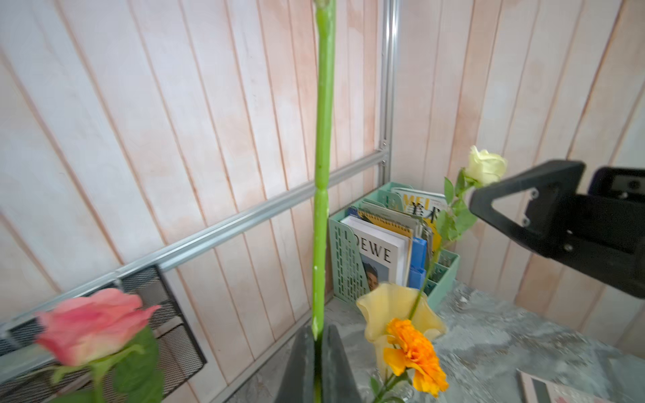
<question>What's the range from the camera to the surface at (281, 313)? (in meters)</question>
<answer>0.649 m.</answer>
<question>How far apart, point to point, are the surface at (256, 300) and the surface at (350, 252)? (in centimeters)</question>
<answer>26.8 cm.</answer>
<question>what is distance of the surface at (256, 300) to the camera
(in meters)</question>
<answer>0.577 m.</answer>
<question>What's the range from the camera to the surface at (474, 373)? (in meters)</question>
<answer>0.512 m.</answer>
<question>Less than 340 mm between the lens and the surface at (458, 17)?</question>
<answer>No.</answer>
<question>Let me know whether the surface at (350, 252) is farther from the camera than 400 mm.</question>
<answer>Yes.</answer>
